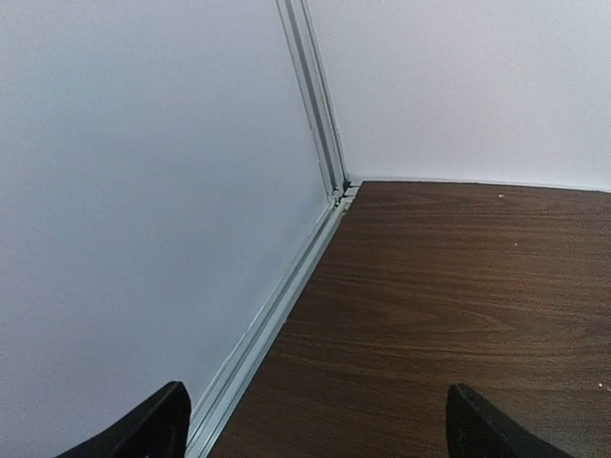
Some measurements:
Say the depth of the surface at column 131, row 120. Approximately 20.5 cm.
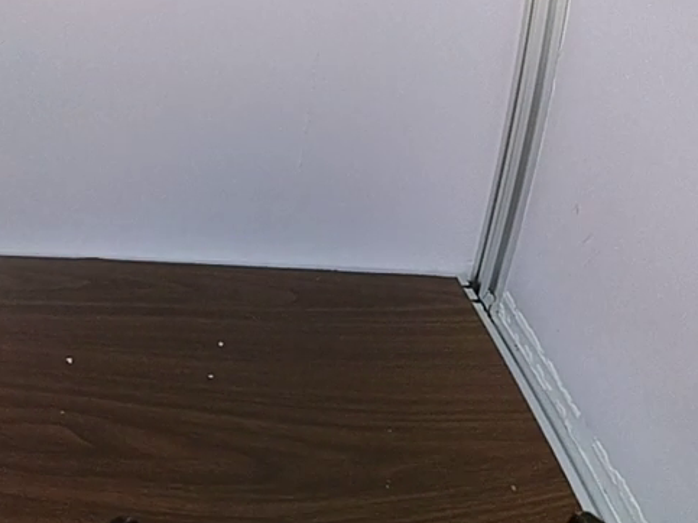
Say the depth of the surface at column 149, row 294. Approximately 40.5 cm.
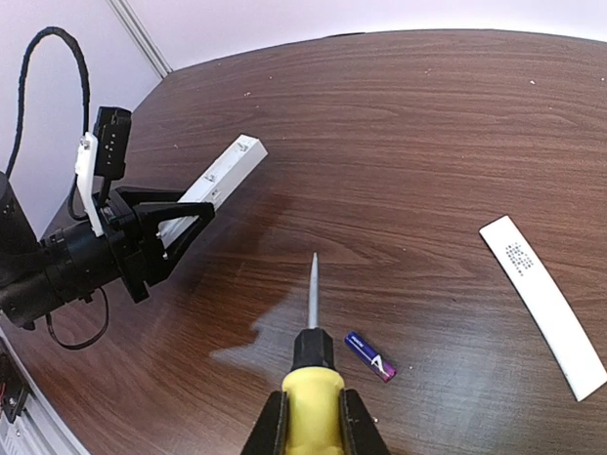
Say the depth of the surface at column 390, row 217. Approximately 27.7 cm.
